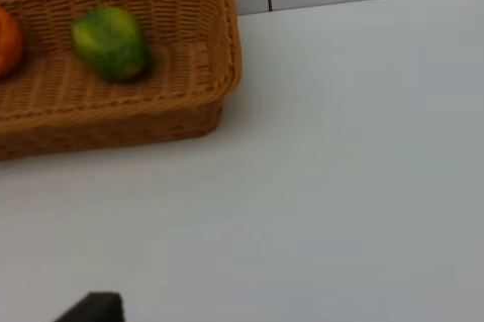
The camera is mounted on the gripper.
How far must I push the gripper forward so the fingertips line up with the tan basket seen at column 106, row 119 (centimeters)? Roughly is fine.

36 centimetres

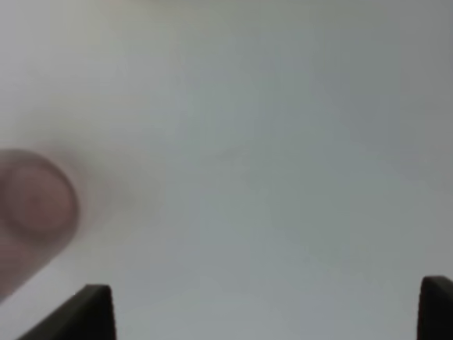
How far must I push the gripper forward so the fingertips line up with the cup seen at column 35, row 201 (centimeters)? Roughly is fine.

14 centimetres

